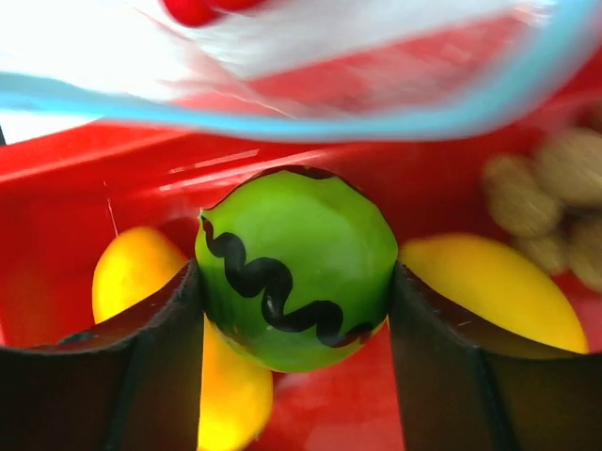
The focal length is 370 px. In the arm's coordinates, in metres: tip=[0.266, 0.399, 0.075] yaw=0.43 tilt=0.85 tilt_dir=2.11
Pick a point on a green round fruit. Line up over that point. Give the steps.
Green round fruit: at (296, 268)
Going straight down, the gripper lands at: (299, 264)
Offset right in the picture ~ 0.005 m
Offset up in the picture ~ 0.006 m
Picture right, in the arm's axes = (cos(yaw), sin(yaw)) = (cos(0.43), sin(0.43)) = (0.909, 0.417)
Picture up, in the arm's axes = (-sin(yaw), cos(yaw)) = (-0.417, 0.909)
Move = offset right * picture right + offset up * picture up = 0.005 * (0.909, 0.417) + 0.006 * (-0.417, 0.909) = (0.002, 0.008) m
Goal = tip + move = (0.266, 0.399) + (0.002, 0.008) = (0.268, 0.407) m
Length of the move = sqrt(0.002**2 + 0.008**2) = 0.008 m
Lined up to begin with (within 0.02 m)? 0.008 < 0.02, so yes
